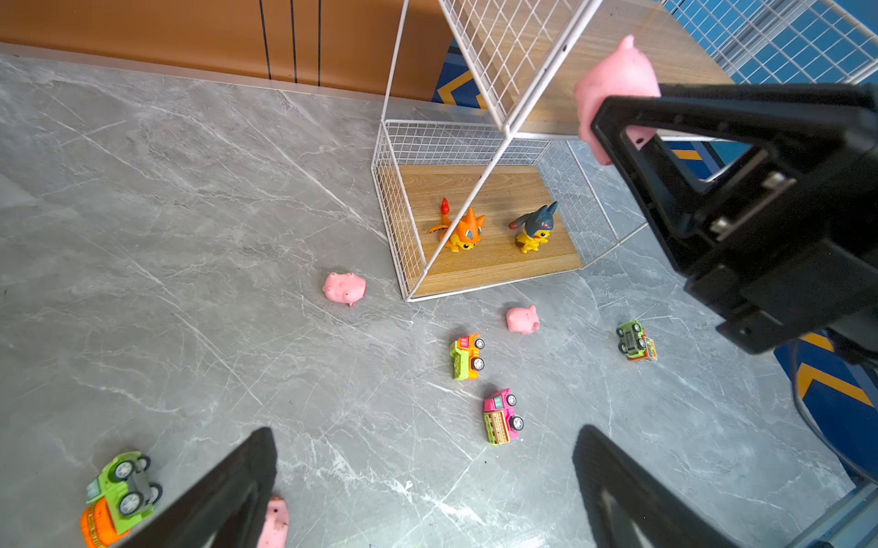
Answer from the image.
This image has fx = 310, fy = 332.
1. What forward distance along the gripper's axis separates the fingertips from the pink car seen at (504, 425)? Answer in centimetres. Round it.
~16 cm
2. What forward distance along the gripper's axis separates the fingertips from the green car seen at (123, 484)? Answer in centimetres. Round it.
~7 cm
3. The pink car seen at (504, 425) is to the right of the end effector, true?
yes
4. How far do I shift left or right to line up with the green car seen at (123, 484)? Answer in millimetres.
216 mm left
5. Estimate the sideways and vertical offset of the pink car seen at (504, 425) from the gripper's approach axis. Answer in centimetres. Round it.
8 cm right / 20 cm down
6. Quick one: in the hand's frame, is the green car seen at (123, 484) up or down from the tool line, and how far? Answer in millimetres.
140 mm down
